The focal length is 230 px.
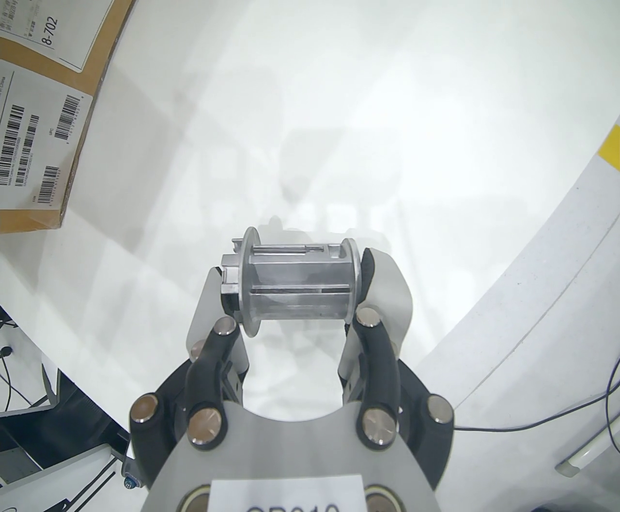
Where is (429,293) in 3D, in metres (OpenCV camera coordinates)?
(0.076, 0.021, 0.139)

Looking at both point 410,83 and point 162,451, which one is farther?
point 410,83

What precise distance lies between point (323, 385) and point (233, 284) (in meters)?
0.112

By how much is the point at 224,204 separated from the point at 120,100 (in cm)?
11.5

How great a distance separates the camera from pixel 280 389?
0.587 ft

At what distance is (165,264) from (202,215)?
52mm

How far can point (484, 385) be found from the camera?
2.238 ft

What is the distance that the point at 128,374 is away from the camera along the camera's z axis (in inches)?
8.73

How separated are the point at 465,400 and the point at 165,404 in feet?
3.055

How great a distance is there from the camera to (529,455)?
691 millimetres

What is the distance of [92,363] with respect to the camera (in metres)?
0.234

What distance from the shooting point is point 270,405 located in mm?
184

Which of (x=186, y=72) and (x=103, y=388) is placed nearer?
(x=186, y=72)

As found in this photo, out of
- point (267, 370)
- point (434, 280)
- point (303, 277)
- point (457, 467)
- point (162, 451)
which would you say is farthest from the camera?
point (457, 467)

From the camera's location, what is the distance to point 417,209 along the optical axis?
130mm

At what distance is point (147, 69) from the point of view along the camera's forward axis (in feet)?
0.500

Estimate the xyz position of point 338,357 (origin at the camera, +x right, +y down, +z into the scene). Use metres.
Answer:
(0.025, 0.069, 0.161)

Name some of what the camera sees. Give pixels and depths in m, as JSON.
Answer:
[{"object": "grey metal spool-like cylinder", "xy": [296, 287], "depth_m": 0.107}]
